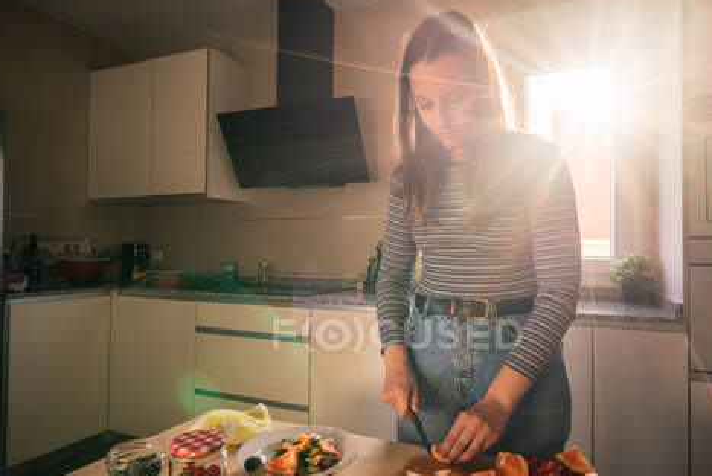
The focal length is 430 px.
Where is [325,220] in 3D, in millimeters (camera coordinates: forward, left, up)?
(2770, 180, 110)

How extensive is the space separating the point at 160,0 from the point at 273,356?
2335 mm

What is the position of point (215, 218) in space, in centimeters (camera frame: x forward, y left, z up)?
(320, 99, 13)

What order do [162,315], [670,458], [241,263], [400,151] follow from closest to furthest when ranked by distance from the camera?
[400,151] < [670,458] < [162,315] < [241,263]

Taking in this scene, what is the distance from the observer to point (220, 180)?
286 centimetres

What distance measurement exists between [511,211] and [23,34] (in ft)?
11.0

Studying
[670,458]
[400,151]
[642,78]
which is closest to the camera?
[400,151]

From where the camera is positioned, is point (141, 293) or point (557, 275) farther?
point (141, 293)

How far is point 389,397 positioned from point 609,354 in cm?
112

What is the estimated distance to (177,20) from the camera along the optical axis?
3.08m

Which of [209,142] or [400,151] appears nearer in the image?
[400,151]

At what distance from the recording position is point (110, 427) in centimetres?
266

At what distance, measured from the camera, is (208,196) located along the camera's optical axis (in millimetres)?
2794

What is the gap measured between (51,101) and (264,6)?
5.02 ft

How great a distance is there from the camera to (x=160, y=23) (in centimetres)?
312

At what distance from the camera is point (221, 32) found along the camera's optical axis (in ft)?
10.4

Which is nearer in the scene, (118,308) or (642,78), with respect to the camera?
(642,78)

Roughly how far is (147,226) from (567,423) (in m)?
3.39

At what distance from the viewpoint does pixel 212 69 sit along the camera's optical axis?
279 cm

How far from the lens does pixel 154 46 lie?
3440mm

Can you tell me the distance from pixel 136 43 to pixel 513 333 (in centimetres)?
363

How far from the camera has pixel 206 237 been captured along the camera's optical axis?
323cm

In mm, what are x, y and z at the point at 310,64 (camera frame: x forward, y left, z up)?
(2653, 262, 1051)
